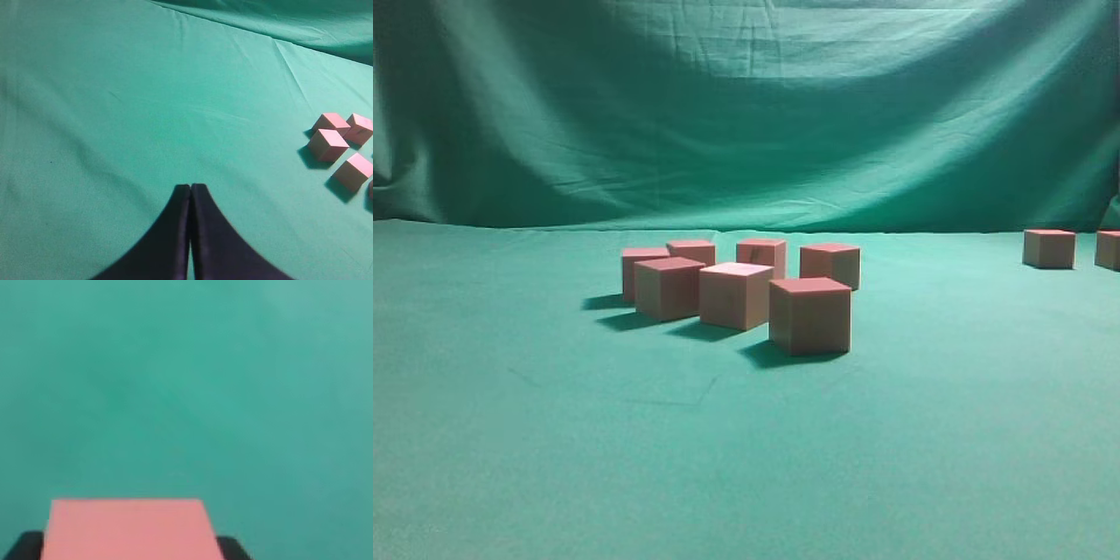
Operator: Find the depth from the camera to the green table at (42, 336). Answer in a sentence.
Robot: Along the camera's viewing axis, the green table at (42, 336) is 293mm out.
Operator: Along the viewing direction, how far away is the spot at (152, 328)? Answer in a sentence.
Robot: From where the picture was taken, the spot at (152, 328) is about 282mm away.
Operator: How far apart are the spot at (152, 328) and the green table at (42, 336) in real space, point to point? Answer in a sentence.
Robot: distance from the spot at (152, 328) to the green table at (42, 336) is roughly 57mm
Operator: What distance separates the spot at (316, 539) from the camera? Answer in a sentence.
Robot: From the look of it, the spot at (316, 539) is 272mm from the camera.
